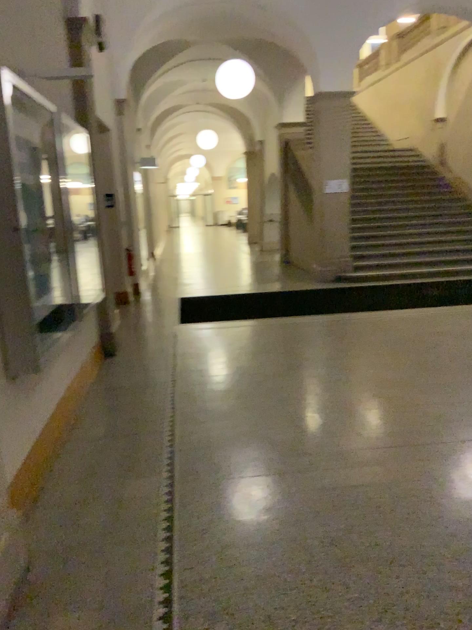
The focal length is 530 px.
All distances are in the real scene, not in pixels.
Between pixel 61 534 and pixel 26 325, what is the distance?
102cm

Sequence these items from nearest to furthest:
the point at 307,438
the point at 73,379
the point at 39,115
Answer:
the point at 39,115 < the point at 307,438 < the point at 73,379

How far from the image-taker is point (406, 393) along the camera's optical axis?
162 inches

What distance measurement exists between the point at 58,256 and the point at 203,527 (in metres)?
1.84

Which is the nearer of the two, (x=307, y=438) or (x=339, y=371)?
(x=307, y=438)

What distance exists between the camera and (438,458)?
311 cm

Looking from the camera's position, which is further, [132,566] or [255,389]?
[255,389]

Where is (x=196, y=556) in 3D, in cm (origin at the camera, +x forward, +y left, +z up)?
(234, 17, -107)

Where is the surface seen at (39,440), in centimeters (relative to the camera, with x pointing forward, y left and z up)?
(283, 106, -67)

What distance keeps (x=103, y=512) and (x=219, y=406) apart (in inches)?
57.5

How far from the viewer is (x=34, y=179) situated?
2.74 meters

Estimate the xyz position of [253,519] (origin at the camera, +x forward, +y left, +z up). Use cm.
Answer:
(258, -8, -100)

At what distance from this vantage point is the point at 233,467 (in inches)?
121

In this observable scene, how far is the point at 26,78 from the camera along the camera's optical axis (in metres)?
2.67

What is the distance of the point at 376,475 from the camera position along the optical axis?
9.67 ft

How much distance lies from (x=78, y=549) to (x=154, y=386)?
2.11 m

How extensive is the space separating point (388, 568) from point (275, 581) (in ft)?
1.57

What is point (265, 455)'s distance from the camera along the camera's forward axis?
3.22m

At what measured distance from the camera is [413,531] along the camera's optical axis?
8.03 ft

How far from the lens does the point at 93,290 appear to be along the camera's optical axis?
13.6 ft

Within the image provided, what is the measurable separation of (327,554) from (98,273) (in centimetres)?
319

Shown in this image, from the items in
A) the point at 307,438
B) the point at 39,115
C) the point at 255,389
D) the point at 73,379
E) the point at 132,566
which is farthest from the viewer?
the point at 255,389
